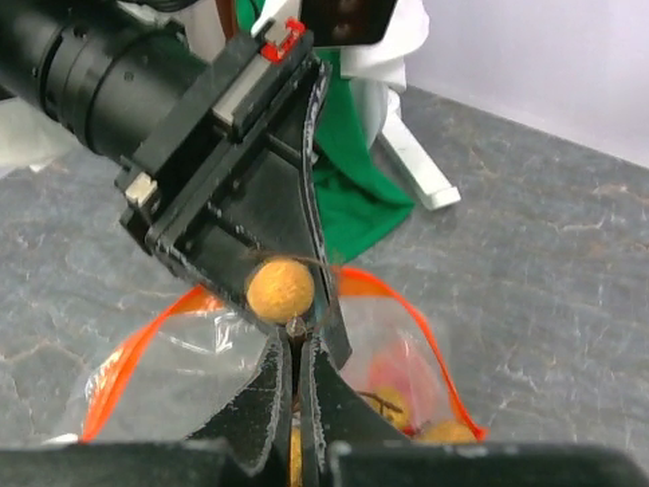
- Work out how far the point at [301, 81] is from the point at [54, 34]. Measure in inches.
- 3.7 inches.
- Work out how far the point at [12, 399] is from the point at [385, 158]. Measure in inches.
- 17.5 inches.
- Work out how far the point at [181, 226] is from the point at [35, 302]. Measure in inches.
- 16.3 inches.
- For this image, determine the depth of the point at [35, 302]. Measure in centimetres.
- 51.5 centimetres.
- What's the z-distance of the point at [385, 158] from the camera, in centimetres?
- 60.3 centimetres.
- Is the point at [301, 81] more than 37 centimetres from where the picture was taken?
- Nope.
